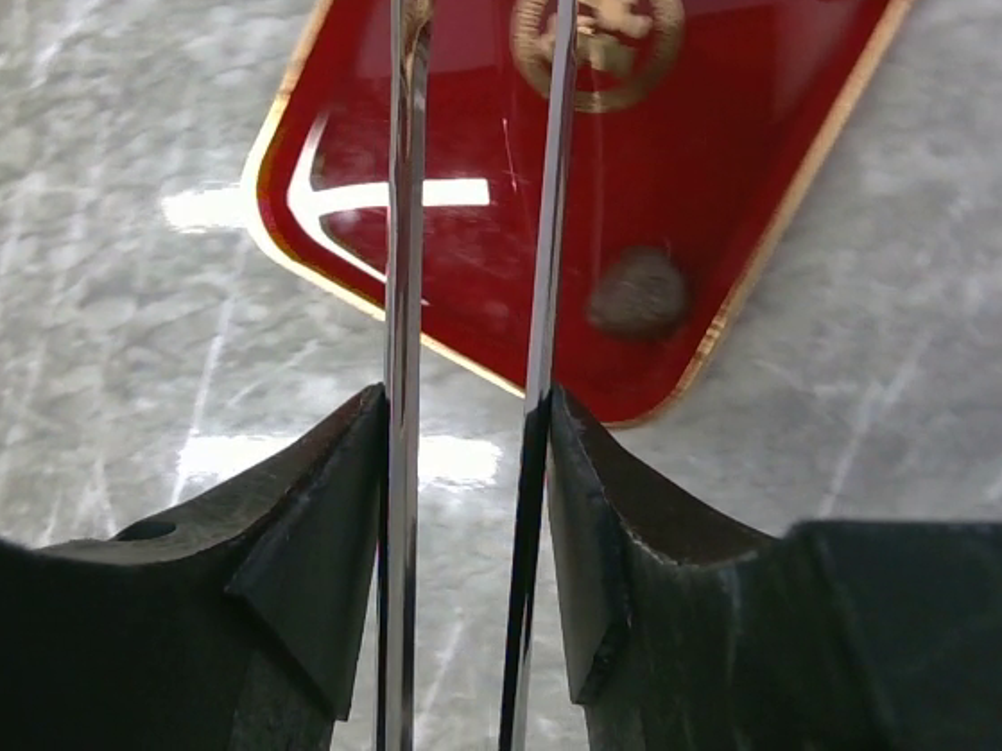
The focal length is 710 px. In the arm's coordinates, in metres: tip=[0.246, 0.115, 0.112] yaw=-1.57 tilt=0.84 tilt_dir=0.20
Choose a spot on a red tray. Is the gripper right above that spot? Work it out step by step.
Red tray: pixel (705, 128)
Spot straight below the gripper: (543, 353)
Offset right in the picture ~ 0.054 m
Offset up in the picture ~ 0.077 m
Picture right, in the arm's axes = (cos(yaw), sin(yaw)) = (cos(-1.57), sin(-1.57)) = (0.001, -1.000)
Picture up, in the arm's axes = (-sin(yaw), cos(yaw)) = (1.000, 0.001)
Move = offset right * picture right + offset up * picture up = 0.054 * (0.001, -1.000) + 0.077 * (1.000, 0.001) = (0.077, -0.054) m
Target = tip + move = (0.246, 0.115) + (0.077, -0.054) = (0.323, 0.061) m
Length of the move = sqrt(0.077**2 + (-0.054)**2) = 0.094 m
Lined up (within 0.02 m)? 0.094 >= 0.02, so no
